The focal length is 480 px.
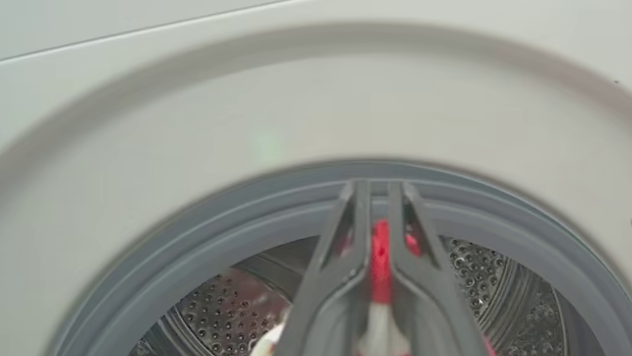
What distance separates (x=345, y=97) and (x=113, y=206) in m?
0.102

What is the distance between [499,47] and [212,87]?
11.7cm

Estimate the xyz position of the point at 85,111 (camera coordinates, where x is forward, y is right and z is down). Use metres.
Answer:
(0.192, -0.088, -0.025)

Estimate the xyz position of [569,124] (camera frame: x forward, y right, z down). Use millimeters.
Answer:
(201, 111, -22)

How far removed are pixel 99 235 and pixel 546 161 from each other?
7.48 inches

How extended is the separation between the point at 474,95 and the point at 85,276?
17.5 cm

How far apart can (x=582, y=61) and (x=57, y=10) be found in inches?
8.18

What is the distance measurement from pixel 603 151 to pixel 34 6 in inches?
9.56

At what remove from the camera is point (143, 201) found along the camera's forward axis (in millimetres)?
203

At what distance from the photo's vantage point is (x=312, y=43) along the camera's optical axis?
0.185 metres

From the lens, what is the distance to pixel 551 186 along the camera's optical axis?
21.0 cm

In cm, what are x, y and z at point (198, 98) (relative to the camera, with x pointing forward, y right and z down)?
(19.3, -4.7, -3.1)

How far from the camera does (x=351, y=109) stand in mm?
196

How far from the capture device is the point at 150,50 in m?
0.185

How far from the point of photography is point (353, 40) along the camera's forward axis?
0.609 feet

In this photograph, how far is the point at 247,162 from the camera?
20.0 cm

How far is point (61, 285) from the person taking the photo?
8.31 inches

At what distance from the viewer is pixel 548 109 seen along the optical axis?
0.649ft
